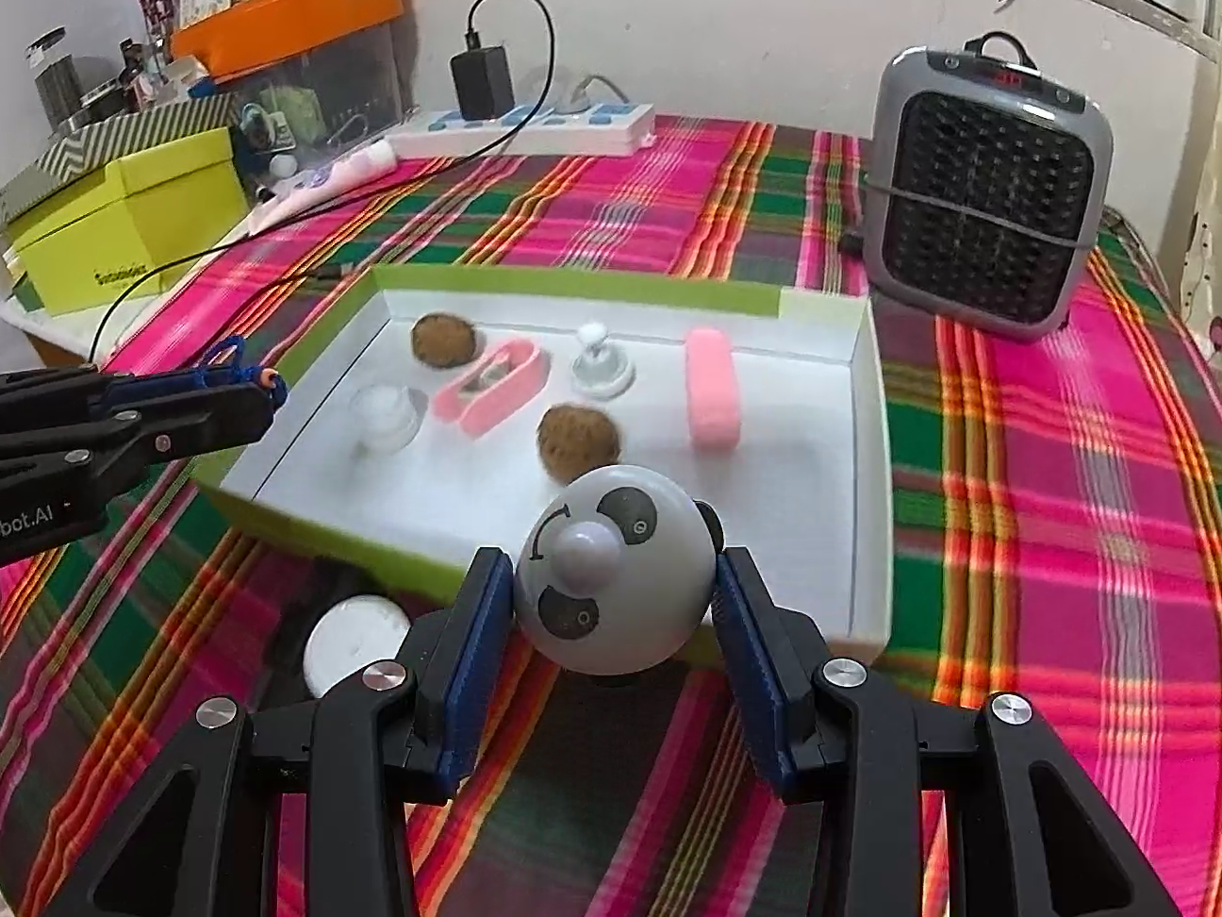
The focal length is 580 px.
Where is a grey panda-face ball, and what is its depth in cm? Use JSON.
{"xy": [618, 561], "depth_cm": 10.8}
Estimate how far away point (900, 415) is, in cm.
21.9
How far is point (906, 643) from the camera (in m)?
0.154
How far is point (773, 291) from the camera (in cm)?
22.6
